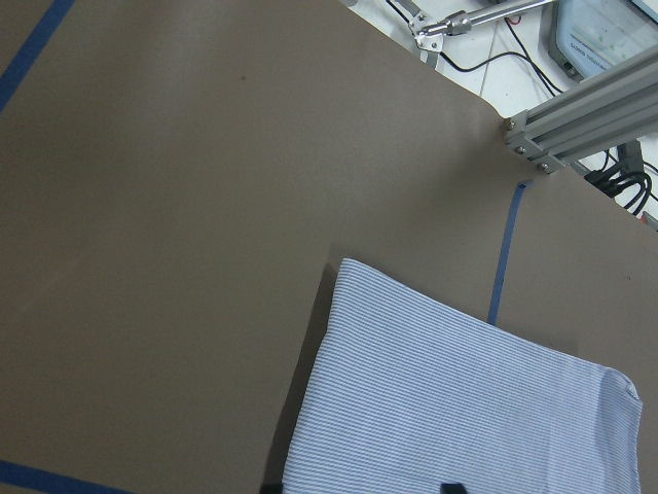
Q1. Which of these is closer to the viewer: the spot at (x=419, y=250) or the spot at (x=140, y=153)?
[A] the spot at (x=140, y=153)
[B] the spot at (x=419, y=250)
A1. [A] the spot at (x=140, y=153)

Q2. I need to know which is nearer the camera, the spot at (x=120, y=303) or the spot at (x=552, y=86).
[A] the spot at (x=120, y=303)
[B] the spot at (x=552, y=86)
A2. [A] the spot at (x=120, y=303)

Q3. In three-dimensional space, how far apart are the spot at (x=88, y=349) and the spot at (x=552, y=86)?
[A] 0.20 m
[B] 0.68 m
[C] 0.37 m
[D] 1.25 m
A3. [B] 0.68 m

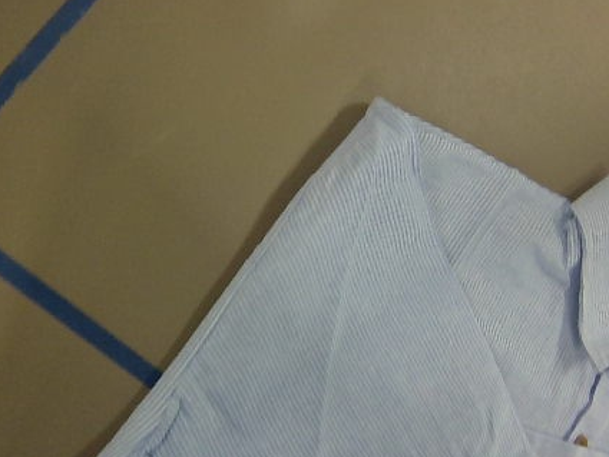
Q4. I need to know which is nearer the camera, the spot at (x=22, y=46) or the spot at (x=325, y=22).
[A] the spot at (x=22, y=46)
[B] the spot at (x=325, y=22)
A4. [A] the spot at (x=22, y=46)

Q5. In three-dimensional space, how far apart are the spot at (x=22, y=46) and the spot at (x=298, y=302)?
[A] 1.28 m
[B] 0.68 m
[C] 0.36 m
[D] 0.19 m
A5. [D] 0.19 m

